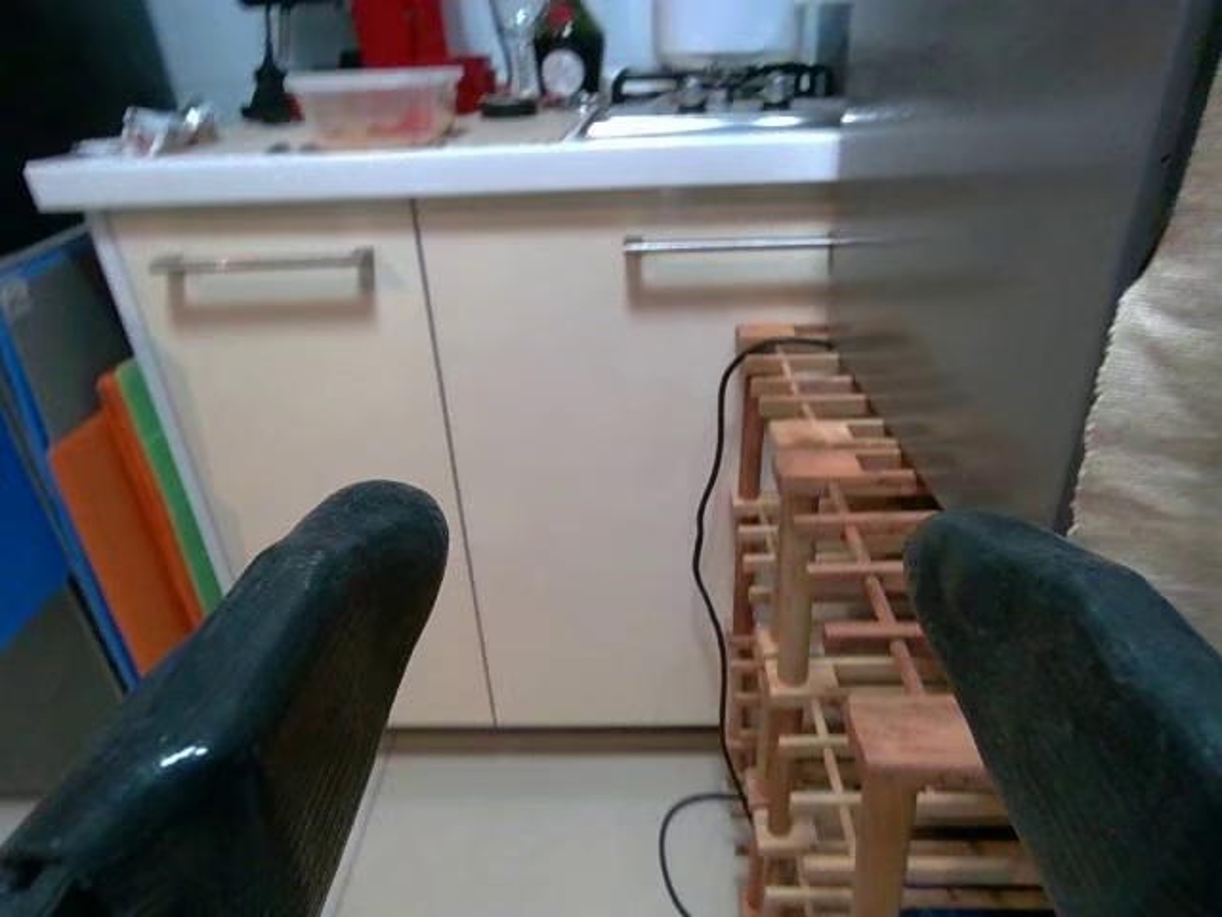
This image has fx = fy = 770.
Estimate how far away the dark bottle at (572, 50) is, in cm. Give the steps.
Real span ≈ 9.1 cm
Endpoints: (535, 50), (604, 50)
Span in pixels = 604 − 535 = 69 px
Depth = focal length × real span ÷ span in pixels = 770 × 9.1 ÷ 69 = 101.6 cm
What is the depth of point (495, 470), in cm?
80.9
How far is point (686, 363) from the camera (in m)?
0.741
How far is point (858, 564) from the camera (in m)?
0.410
